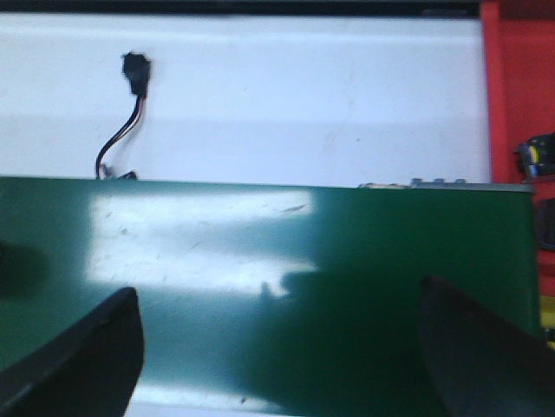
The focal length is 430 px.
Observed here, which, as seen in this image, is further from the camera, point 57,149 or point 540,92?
point 57,149

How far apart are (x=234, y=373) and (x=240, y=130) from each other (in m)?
0.198

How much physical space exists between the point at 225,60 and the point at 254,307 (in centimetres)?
22.7

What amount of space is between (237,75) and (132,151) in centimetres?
11.5

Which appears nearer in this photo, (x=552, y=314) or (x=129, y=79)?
(x=552, y=314)

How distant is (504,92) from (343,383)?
0.799 ft

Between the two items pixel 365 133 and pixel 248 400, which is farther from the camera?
pixel 365 133

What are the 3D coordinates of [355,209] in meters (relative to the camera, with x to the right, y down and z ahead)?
(0.053, 0.007, 0.279)

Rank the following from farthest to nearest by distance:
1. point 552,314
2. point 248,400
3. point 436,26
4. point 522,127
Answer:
point 436,26, point 522,127, point 552,314, point 248,400

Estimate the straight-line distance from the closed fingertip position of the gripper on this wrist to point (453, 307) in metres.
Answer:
0.043

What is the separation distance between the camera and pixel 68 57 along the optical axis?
400mm

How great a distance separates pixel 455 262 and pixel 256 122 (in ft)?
0.645

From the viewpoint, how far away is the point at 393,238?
0.900 feet

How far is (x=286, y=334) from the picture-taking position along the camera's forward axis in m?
0.268

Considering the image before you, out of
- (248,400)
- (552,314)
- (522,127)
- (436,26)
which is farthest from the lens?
(436,26)

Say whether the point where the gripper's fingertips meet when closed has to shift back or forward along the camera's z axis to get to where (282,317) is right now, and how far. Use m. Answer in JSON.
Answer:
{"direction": "forward", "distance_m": 0.154}

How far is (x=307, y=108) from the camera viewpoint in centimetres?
37.1

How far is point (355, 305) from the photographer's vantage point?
0.269m

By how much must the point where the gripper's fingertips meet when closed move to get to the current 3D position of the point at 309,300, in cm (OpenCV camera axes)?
(1.9, 3.3, 15.5)

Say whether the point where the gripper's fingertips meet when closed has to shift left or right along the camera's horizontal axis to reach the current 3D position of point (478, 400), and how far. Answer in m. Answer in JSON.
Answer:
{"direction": "right", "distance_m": 0.037}

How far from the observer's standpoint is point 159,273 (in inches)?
11.09

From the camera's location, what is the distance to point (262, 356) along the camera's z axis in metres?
0.267

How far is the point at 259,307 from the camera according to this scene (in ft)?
0.895

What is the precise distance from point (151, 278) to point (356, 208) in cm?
14.2

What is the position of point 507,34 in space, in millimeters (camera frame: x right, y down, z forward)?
(198, -139, 366)

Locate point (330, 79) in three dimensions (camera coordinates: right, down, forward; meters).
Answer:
(0.049, -0.104, 0.374)

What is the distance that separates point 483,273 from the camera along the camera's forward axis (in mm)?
267
